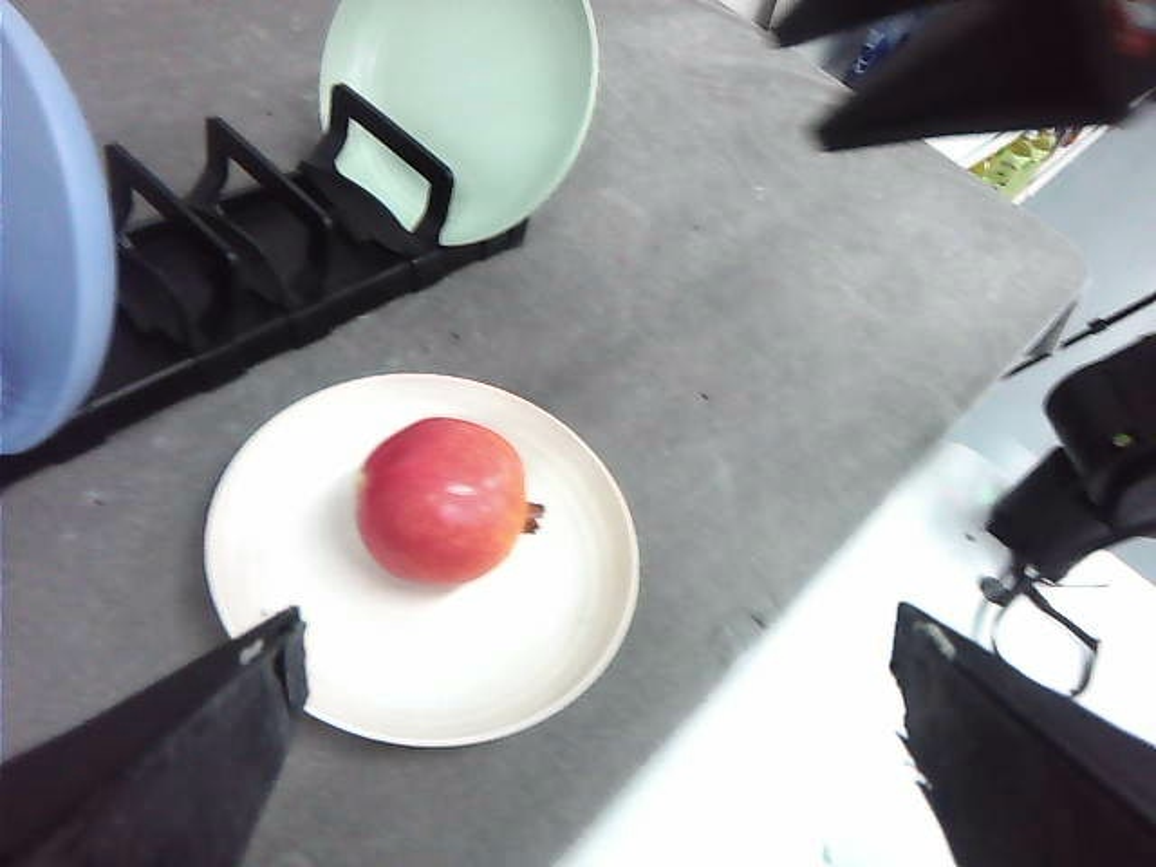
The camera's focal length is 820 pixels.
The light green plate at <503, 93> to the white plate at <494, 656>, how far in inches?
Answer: Straight line: 14.1 inches.
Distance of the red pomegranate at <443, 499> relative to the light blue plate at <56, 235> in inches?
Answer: My estimate is 7.0 inches.
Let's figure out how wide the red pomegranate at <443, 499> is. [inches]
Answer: Just about 3.2 inches.
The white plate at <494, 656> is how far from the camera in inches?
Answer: Maybe 15.3 inches.
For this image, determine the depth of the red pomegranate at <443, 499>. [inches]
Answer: It's roughly 14.3 inches from the lens.
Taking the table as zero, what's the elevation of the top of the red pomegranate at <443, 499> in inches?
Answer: Its top is 2.8 inches up.
